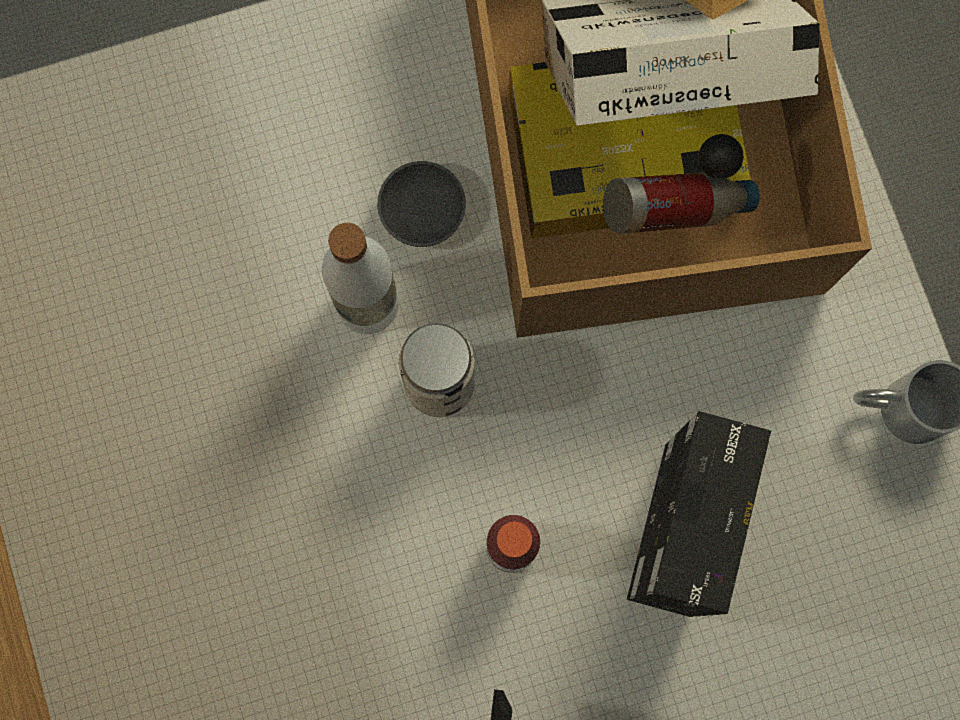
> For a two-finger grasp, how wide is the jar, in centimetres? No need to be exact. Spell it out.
six centimetres
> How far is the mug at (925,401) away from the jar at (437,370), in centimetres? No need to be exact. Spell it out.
forty-eight centimetres
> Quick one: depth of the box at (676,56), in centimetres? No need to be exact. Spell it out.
one hundred twenty-two centimetres
